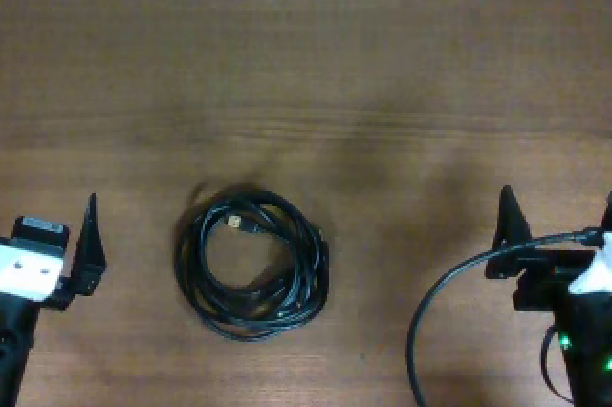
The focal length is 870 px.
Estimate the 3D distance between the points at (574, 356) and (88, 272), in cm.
39.2
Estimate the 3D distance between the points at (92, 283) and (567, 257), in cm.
38.7
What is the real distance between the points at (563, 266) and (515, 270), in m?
0.042
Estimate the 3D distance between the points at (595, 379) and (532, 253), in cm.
10.6
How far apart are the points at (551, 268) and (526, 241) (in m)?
0.028
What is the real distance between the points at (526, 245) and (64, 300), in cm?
37.7
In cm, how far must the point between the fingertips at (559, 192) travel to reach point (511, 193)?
5.2
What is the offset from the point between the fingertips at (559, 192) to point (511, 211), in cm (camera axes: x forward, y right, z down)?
-3.8, -5.4, 1.2
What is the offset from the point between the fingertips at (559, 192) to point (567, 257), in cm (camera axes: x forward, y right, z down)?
-7.5, -2.2, 4.4
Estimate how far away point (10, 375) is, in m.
0.676
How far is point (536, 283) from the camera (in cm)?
69.2
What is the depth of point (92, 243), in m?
0.731
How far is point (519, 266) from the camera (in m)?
0.713
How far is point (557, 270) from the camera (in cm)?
68.8
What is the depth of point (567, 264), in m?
0.691
